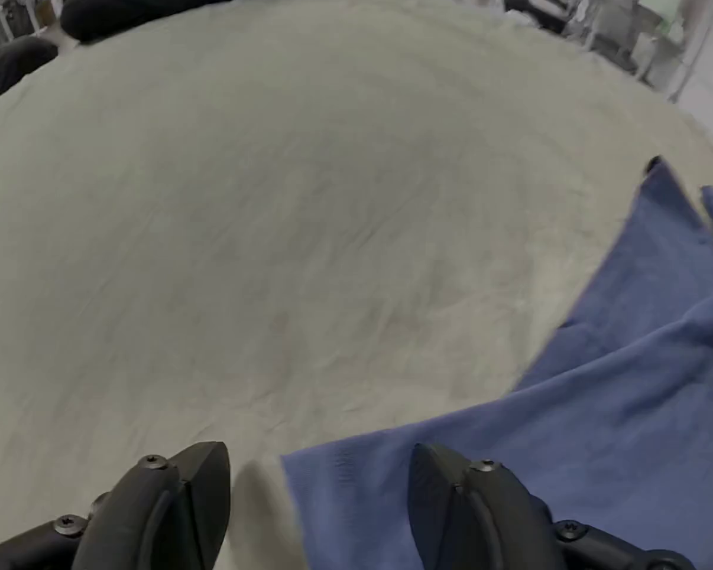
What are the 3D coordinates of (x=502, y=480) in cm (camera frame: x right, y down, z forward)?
(4.2, 5.4, 7.9)

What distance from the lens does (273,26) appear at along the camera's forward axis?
1.146 feet

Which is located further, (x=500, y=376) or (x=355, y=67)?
(x=355, y=67)

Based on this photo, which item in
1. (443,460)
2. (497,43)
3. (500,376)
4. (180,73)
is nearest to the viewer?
(443,460)

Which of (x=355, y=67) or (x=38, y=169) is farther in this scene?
(x=355, y=67)

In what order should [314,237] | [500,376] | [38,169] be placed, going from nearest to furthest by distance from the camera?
[500,376], [314,237], [38,169]

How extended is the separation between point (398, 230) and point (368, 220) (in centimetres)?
1.6

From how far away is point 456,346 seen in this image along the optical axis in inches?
5.39

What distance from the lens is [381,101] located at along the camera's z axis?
9.35 inches

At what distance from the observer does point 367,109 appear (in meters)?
0.229

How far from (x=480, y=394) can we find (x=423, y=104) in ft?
0.716

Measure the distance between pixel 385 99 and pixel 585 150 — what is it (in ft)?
0.596

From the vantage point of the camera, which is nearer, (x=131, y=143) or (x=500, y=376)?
(x=500, y=376)

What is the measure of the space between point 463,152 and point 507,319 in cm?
12.3

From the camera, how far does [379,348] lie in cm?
13.4

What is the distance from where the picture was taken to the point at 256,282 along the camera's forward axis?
144 millimetres

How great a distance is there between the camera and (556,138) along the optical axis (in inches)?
9.58

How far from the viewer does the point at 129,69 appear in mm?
285

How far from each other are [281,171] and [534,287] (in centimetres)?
15.1

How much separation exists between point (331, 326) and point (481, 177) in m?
0.138

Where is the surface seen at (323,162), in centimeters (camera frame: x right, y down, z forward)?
(-1.8, -7.2, 19.0)

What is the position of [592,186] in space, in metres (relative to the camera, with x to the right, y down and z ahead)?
(0.183, -0.077, 0.214)

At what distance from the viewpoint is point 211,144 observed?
0.643 ft
